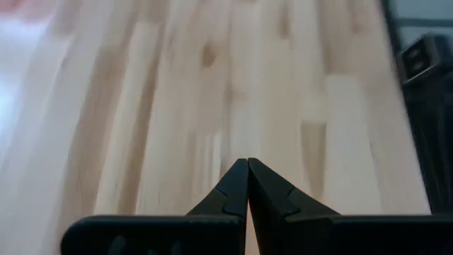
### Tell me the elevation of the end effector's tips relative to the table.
The tips are 0.145 m up.

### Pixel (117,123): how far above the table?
It's 0.000 m up.

